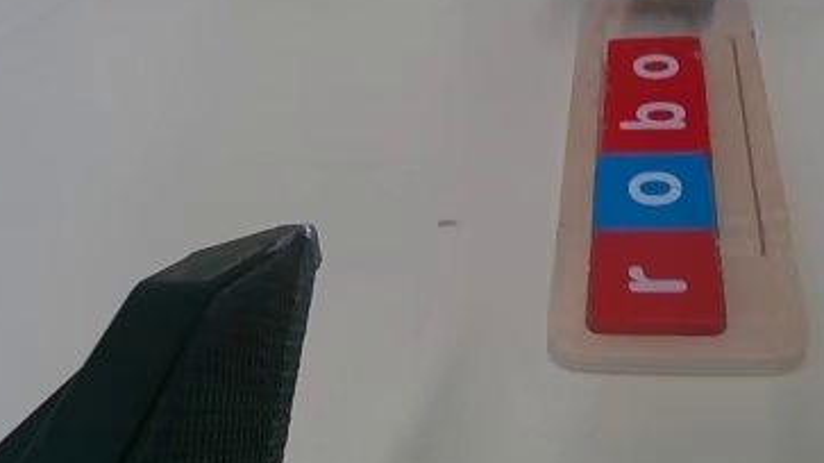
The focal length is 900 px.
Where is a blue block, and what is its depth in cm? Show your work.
Location: (645, 189)
Edges: (595, 193), (710, 190)
Span in the image = √((710 − 595)² + (193 − 190)²) = 115 px
Actual span ≈ 3.1 cm
Distance from the camera = focal length × actual span ÷ span in the image = 900 × 3.1 ÷ 115 = 24.3 cm
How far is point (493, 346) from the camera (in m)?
0.22
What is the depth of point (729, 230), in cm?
23.9
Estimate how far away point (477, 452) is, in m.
0.20
